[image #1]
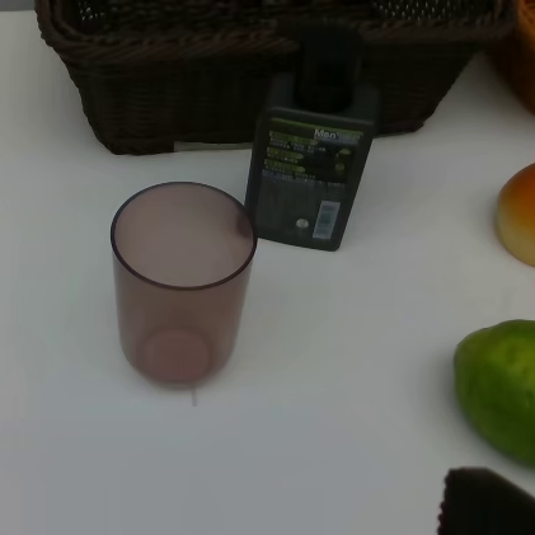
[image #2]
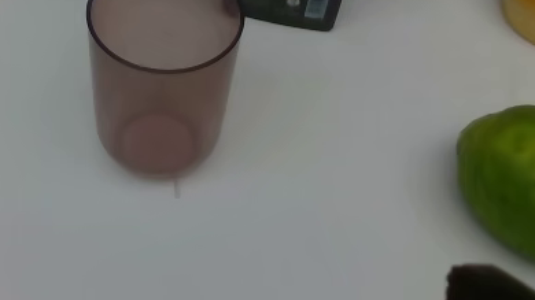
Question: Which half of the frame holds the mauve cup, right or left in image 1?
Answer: left

